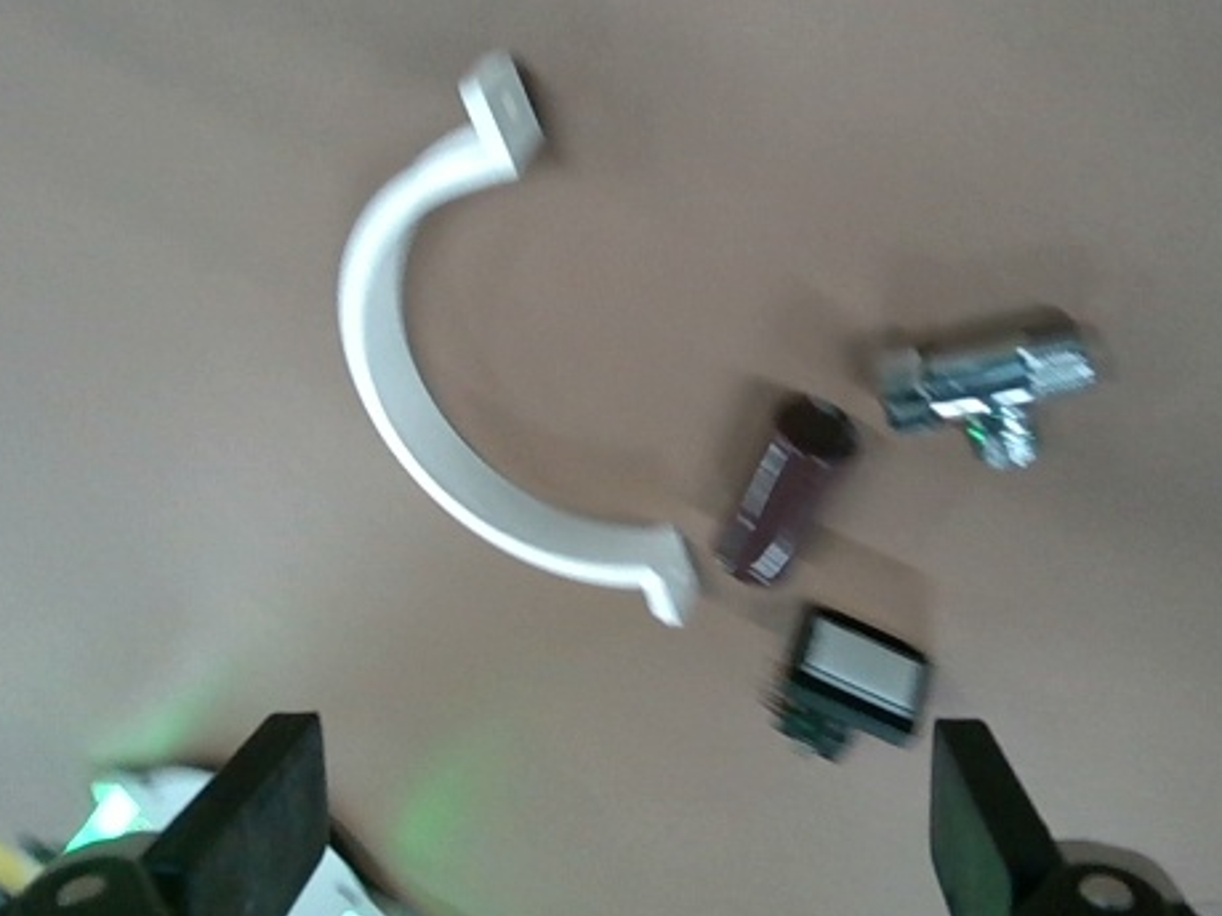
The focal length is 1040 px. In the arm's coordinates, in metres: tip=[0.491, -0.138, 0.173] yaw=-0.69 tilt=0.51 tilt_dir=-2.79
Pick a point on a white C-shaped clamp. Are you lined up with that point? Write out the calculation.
White C-shaped clamp: pixel (403, 406)
Spot straight below the gripper: (817, 297)
Error right in the image ≈ -0.144 m
Error up in the image ≈ -0.053 m
Image right, in the arm's axes = (cos(yaw), sin(yaw)) = (cos(-0.69), sin(-0.69)) = (0.771, -0.637)
Image up, in the arm's axes = (-sin(yaw), cos(yaw)) = (0.637, 0.771)
Move = error right * image right + error up * image up = -0.144 * (0.771, -0.637) + (-0.053) * (0.637, 0.771) = (-0.145, 0.051) m
New position = tip + move = (0.491, -0.138) + (-0.145, 0.051) = (0.346, -0.087) m
Distance to move = sqrt((-0.145)^2 + 0.051^2) = 0.154 m
Lined up (within 0.02 m)? 0.154 >= 0.02, so no
